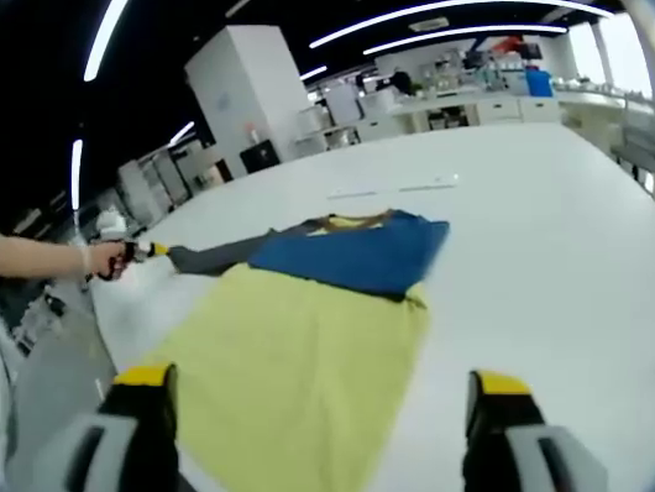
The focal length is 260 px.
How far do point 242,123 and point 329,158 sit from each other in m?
2.30

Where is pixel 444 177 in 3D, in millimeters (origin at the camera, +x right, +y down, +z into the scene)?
(245, -143, 491)

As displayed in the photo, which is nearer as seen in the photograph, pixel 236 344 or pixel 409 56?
pixel 236 344

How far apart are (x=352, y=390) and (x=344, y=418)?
0.089 ft

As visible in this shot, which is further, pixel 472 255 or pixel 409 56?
pixel 409 56

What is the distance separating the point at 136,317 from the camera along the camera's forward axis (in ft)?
1.56

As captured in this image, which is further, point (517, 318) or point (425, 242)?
point (425, 242)

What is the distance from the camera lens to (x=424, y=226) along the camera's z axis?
346mm

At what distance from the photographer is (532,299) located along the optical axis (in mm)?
185

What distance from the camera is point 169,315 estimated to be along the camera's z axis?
1.384 ft

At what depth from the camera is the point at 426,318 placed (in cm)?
22.9

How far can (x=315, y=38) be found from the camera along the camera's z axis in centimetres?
392.5

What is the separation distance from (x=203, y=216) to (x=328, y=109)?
2.05 m

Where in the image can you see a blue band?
(356, 255)

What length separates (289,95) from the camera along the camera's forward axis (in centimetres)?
282.2

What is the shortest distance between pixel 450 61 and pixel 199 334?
6.55 m

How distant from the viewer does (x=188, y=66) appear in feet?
8.23

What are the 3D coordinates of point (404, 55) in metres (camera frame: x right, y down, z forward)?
(1.911, -4.613, 4.816)

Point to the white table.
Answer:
(554, 228)
